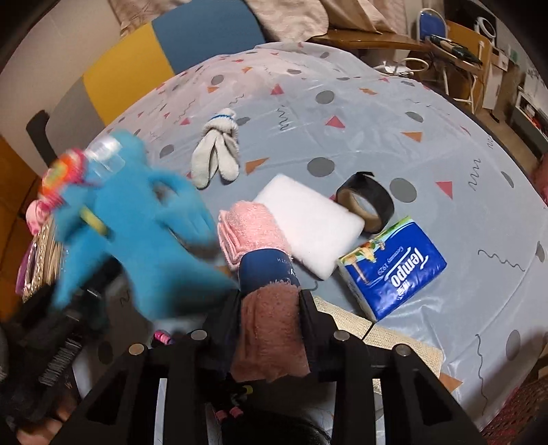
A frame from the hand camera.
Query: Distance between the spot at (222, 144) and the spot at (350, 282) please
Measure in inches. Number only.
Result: 8.2
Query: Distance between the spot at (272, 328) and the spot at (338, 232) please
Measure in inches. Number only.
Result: 3.6
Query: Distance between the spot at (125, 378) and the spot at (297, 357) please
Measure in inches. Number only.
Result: 3.1
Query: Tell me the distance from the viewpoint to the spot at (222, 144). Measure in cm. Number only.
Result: 23.4
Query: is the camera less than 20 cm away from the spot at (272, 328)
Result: Yep
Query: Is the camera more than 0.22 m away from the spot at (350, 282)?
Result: Nope
